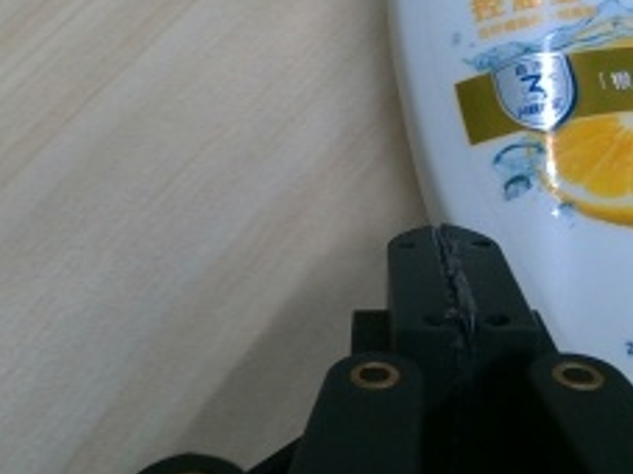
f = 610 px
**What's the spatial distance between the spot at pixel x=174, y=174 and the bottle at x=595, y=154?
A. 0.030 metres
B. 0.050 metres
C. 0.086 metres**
C

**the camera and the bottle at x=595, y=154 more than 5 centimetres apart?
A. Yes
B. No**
A

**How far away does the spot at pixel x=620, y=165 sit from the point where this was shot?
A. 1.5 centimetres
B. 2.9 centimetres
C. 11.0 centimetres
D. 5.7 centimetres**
C

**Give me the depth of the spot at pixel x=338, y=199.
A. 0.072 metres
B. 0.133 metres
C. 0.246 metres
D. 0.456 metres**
B

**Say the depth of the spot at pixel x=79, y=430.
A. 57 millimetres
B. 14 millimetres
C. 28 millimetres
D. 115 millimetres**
D

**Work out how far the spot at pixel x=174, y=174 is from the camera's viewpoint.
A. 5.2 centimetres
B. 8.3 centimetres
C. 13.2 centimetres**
C

